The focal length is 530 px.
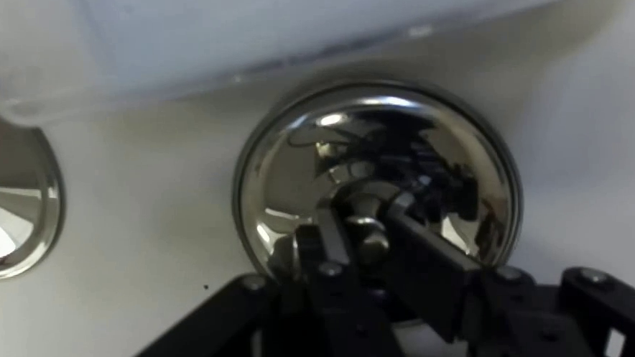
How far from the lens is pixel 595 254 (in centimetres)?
18.9

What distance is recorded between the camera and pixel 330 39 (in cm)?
16.4

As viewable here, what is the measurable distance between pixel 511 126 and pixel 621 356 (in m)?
0.080

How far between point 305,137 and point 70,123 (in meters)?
0.090

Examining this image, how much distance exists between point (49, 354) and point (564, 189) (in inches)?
9.13

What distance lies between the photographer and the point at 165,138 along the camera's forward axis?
0.188 meters

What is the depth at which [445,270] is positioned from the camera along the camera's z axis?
0.133 m

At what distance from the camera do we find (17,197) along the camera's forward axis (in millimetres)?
204

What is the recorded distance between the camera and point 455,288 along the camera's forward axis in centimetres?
12.7

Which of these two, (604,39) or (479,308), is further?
(604,39)

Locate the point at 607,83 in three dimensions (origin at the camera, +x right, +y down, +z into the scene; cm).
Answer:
(8.4, -2.8, 16.4)

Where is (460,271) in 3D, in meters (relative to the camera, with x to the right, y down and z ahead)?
(0.034, 0.023, 0.131)

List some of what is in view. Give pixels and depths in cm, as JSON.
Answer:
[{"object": "lid", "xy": [382, 154], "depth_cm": 17.0}]

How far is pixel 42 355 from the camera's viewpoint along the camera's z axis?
9.53 inches

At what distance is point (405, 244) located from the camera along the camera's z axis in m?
0.153

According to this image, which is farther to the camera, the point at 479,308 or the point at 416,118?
the point at 416,118

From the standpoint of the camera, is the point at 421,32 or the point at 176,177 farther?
the point at 176,177

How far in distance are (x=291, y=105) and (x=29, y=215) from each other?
0.122 metres
